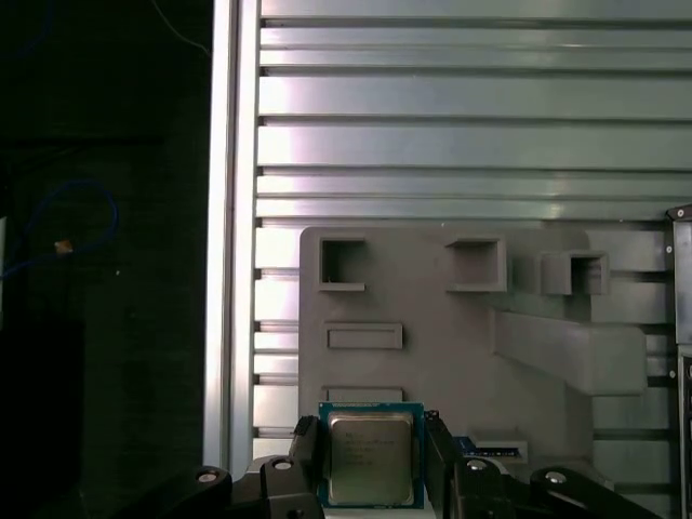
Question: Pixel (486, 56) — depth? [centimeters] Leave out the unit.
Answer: 33

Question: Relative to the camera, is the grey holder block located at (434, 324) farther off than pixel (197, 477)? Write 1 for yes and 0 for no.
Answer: 1

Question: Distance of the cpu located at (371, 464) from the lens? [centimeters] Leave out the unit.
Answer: 15

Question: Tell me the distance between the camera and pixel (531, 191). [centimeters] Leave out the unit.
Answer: 33

